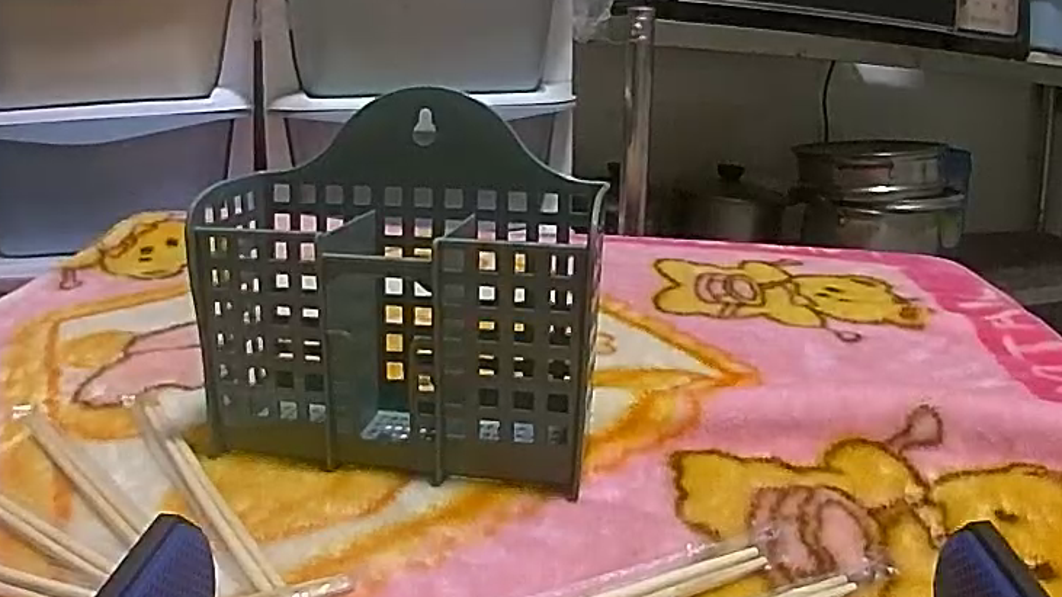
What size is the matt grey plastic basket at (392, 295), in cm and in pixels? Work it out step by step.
Actual size ≈ 17.3 cm
Edge pixels: (371, 464), (414, 89)
Apparent size = √((414 − 371)² + (464 − 89)²) = 377 px
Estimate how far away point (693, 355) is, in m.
0.538
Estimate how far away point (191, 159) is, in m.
0.898
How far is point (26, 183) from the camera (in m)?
0.828
